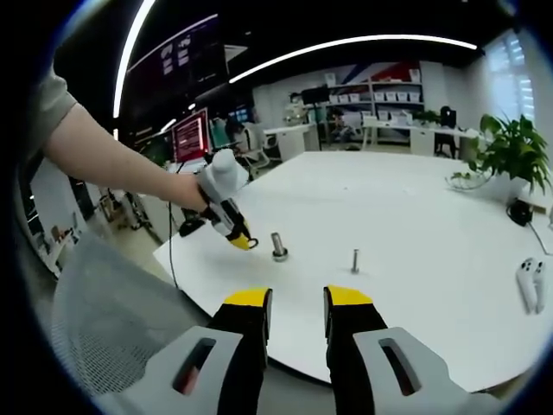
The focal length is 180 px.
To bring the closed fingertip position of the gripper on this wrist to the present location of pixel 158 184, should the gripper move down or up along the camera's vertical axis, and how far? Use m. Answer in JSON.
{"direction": "up", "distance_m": 0.093}

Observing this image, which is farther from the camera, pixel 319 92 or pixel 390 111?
pixel 390 111

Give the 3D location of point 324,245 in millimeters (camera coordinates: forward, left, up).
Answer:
(423, -80, -90)

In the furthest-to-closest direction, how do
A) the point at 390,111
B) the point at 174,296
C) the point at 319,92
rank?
the point at 390,111
the point at 319,92
the point at 174,296

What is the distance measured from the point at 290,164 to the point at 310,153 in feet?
0.90

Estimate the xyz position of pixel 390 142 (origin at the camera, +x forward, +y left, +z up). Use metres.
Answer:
(4.135, -2.664, 1.730)

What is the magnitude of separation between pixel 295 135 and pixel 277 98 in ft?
8.82

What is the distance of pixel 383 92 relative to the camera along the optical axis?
3770 mm

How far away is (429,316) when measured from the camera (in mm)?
196

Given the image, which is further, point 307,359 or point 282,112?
point 282,112

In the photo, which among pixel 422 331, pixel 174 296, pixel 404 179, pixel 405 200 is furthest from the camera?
pixel 404 179

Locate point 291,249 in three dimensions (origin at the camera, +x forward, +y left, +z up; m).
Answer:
(0.433, -0.002, -0.101)

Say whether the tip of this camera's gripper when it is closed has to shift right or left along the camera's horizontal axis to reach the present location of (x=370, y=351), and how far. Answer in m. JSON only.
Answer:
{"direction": "right", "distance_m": 0.017}

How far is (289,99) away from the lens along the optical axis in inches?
201.78

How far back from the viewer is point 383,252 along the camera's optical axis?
14.10 inches

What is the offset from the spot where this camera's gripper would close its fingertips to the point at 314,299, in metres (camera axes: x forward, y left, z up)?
(0.170, -0.031, -0.110)

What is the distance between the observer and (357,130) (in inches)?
169.87

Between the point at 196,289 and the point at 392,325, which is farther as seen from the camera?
the point at 196,289

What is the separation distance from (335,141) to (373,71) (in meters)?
2.46

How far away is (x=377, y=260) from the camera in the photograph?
34.2 centimetres

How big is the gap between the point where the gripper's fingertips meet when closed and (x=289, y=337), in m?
0.19

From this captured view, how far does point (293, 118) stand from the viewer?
4564mm

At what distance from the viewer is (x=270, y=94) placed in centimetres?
528.6

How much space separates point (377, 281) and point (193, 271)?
432 millimetres

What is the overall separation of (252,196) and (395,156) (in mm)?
852

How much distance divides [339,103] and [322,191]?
512.7 centimetres

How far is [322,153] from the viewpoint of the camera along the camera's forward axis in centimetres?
122.4
